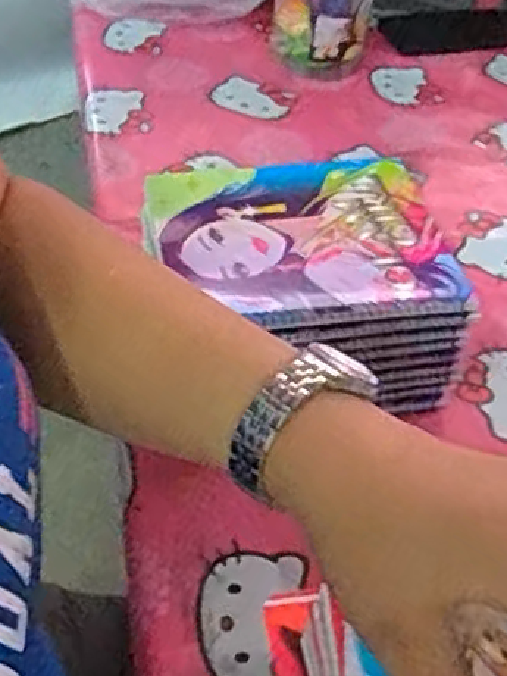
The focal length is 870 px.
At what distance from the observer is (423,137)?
87.2 cm

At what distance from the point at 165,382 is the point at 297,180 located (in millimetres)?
333

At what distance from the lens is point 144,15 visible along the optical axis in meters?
0.96

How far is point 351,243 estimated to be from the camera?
603mm

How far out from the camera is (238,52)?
3.034ft

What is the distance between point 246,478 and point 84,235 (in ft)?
0.43

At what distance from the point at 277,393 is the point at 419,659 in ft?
0.31

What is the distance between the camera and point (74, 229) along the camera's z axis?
0.38m

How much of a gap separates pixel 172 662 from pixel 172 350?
0.25m

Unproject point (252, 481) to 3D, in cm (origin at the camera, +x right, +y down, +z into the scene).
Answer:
(-0.1, 4.9, 31.9)

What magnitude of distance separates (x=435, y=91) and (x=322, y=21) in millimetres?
152

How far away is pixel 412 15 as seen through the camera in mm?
1009

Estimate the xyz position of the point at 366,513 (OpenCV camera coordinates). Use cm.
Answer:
(3.4, 5.3, 28.6)

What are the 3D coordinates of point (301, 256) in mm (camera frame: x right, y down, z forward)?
(32, -56, 592)

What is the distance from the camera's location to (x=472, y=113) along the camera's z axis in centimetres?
90.2

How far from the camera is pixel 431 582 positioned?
0.883ft

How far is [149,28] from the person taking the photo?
0.95 m
